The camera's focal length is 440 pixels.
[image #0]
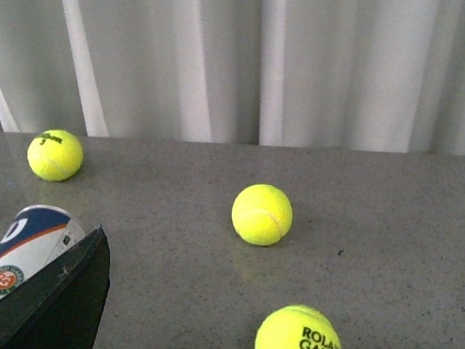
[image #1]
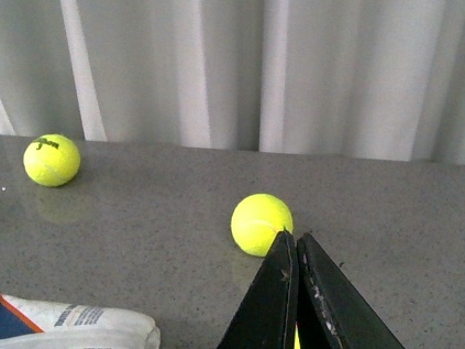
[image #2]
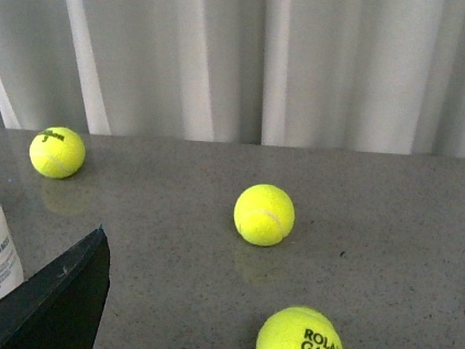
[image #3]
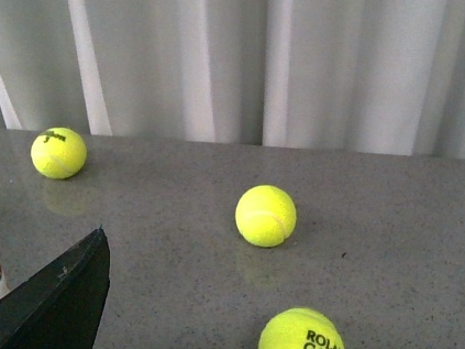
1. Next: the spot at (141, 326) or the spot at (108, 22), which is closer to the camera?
spot at (141, 326)
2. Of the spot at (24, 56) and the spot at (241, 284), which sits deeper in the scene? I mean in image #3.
spot at (24, 56)
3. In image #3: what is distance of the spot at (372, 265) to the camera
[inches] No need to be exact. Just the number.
19
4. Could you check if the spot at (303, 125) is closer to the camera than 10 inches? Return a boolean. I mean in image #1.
False
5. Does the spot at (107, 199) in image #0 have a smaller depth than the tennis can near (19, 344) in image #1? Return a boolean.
False
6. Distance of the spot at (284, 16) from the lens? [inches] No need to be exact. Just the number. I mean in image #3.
22
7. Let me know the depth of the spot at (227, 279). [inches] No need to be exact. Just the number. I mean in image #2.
18
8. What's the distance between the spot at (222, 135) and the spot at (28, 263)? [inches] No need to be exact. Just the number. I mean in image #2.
13
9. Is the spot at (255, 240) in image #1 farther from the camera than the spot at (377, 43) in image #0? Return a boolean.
False
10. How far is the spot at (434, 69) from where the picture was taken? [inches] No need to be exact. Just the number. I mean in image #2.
24
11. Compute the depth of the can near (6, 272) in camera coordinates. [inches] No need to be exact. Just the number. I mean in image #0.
14
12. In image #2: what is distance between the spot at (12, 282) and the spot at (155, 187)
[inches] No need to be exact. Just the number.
10
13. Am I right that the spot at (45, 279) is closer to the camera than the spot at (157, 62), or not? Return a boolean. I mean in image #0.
True
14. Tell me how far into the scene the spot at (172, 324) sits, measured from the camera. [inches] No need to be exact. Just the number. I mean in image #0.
16
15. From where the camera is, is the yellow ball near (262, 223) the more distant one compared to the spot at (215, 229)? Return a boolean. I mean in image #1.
False
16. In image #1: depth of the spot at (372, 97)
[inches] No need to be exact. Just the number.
25
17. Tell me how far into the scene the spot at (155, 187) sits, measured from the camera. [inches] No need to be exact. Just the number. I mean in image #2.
23
